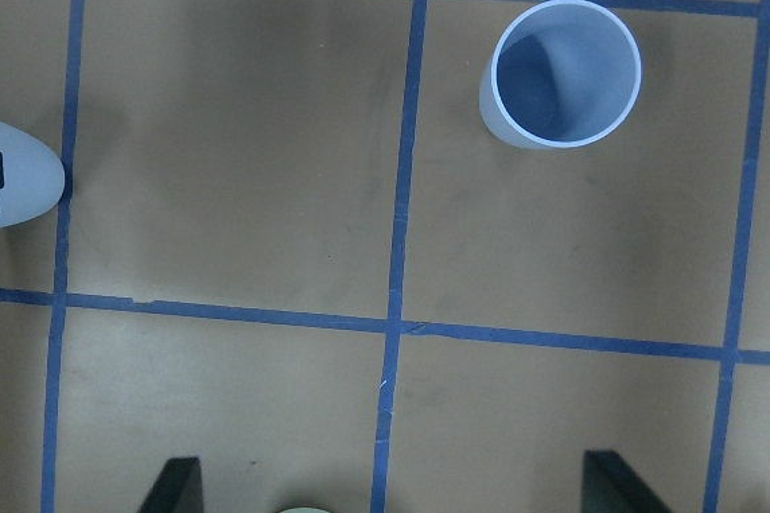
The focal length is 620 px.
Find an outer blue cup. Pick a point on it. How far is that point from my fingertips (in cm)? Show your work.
Where the fingertips would meet: pixel (389, 472), depth ≈ 16.0 cm
Outer blue cup: pixel (562, 77), depth ≈ 41.4 cm
Forward = object depth - fingertip depth = 41.4 - 16.0 = 25.4 cm
Right of the fingertips ≈ 13.2 cm
Down from the fingertips ≈ -16.7 cm
Distance = sqrt(forward^2 + right^2 + down^2) = sqrt(25.4^2 + 13.2^2 + (-16.7)^2) = 33.1 cm
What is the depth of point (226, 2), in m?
0.438
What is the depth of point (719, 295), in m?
0.435
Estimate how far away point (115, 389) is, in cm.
45.8
